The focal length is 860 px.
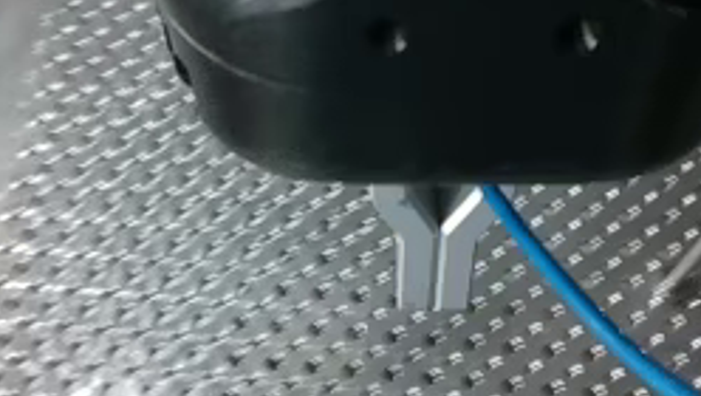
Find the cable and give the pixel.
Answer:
[668, 386]

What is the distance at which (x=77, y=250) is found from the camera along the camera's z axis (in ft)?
1.530

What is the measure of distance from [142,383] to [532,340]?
0.198 m

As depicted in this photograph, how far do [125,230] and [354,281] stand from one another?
0.422 feet

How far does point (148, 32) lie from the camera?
1.716ft

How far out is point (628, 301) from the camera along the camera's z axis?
43.7 centimetres

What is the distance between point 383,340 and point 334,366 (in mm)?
28

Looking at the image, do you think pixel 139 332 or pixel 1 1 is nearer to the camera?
pixel 139 332

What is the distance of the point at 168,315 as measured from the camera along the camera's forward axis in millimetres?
448

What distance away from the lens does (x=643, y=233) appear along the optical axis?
453 mm

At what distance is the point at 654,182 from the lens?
466 millimetres

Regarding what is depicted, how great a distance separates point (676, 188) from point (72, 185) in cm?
33.2

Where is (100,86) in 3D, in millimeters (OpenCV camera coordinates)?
(-146, -65, 510)

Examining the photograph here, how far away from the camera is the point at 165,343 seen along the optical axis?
1.448 ft

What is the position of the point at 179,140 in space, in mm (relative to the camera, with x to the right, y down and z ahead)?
(-97, -33, 492)

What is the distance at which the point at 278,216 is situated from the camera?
0.468 metres

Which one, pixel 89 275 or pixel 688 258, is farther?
pixel 89 275

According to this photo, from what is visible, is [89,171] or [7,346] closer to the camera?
[7,346]
